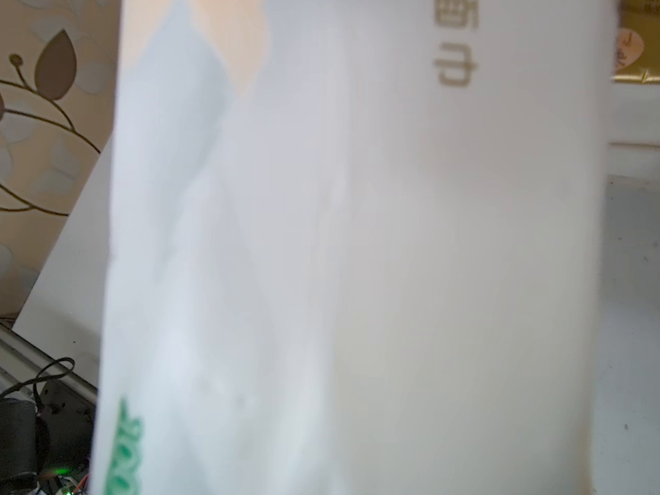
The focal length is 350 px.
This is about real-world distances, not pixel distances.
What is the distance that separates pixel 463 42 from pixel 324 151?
0.026 m

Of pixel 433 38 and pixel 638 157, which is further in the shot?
pixel 638 157

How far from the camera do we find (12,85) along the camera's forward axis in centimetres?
52.2

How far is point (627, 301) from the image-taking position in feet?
1.046

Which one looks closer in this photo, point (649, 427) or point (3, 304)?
point (649, 427)

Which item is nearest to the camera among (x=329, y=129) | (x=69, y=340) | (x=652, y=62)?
(x=329, y=129)

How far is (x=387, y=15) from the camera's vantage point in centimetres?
5.0

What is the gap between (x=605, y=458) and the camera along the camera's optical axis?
29.5cm

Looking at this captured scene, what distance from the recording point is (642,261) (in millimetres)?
323

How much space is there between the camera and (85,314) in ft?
1.667

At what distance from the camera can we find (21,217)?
57.9cm

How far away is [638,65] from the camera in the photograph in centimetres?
23.1

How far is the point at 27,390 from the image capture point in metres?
0.492

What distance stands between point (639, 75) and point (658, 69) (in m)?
0.010

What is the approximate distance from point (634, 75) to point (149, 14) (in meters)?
0.304

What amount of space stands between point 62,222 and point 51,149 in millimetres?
126

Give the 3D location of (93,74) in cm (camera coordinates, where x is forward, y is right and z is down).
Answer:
(61.7, -43.4, -29.7)

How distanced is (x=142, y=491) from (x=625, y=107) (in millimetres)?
345

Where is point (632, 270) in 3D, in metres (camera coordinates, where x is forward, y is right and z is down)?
(0.323, 0.280, 0.020)

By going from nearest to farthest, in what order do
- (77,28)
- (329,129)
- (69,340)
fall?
(329,129)
(69,340)
(77,28)

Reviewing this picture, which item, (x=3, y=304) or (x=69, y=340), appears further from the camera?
(x=3, y=304)

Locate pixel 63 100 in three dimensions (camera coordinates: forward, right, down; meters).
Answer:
(0.586, -0.464, -0.240)

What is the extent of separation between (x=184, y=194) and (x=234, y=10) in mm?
27
